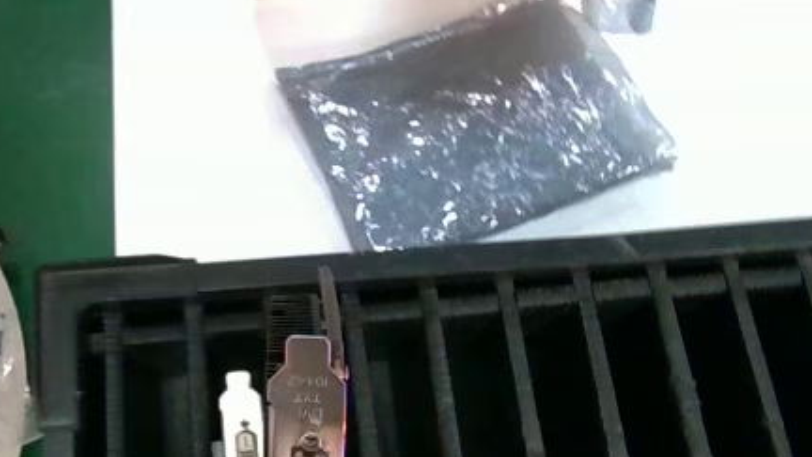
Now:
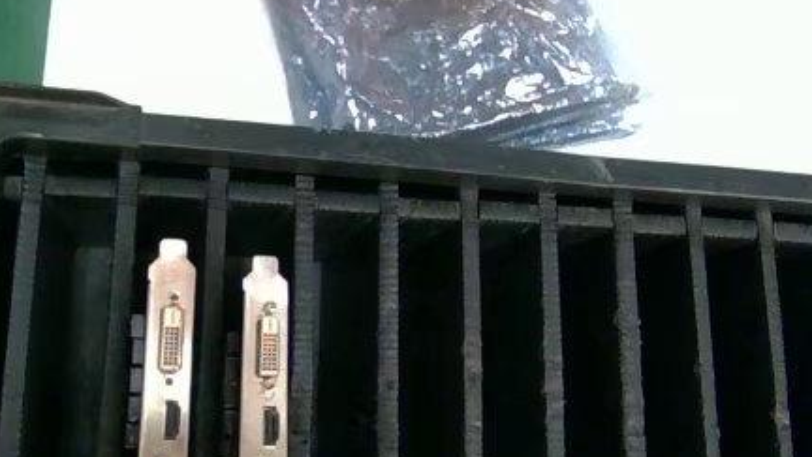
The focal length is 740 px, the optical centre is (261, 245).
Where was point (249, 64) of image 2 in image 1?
[293, 188]
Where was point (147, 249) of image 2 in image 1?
[218, 379]
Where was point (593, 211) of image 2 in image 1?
[628, 282]
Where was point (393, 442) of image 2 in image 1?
out of view
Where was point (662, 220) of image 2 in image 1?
[701, 280]
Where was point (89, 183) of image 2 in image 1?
[160, 330]
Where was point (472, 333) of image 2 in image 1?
[529, 417]
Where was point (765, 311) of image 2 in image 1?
out of view
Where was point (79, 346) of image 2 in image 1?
out of view
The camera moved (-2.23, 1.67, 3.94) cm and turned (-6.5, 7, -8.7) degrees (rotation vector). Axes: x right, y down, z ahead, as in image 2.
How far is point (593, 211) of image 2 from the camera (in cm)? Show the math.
In image 1: (628, 282)
Lens distortion: small
Corrected for the turn = (628, 282) rotated by (6.5, -7, 8.7) degrees = (518, 244)
Disparity in x = 518 - 593 = -75 px
Pixels from centre = 518 - 261 = 257 px
Depth = (focal length * move right - pixels from centre * move ahead) / disparity = (740 * (-2.23) - 257 * 3.94) / (-75) = (-1650.2 - 1012.58) / (-75) = -2662.78 / (-75) = 35.5 cm
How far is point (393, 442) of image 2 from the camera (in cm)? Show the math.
In image 1: out of view, so can't triangulate
Depth by eye ~ 31.7 cm
